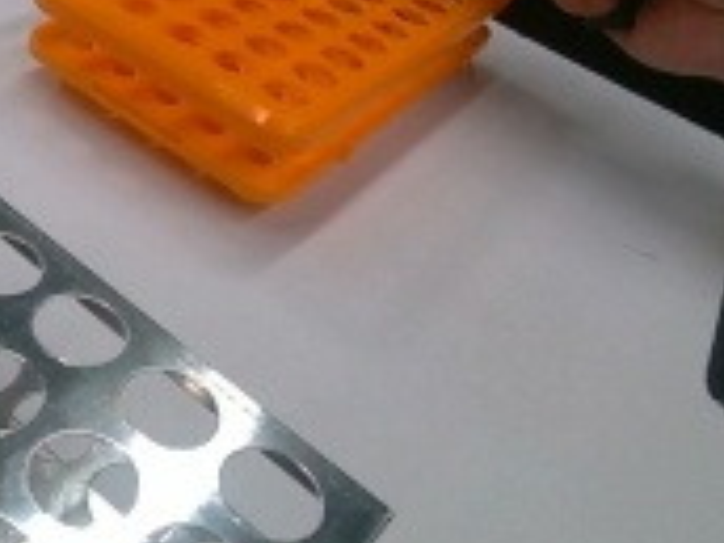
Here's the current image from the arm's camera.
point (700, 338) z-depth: 0.391 meters
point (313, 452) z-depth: 0.172 meters
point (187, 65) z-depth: 0.309 meters
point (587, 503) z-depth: 0.300 meters
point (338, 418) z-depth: 0.284 meters
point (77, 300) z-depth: 0.183 meters
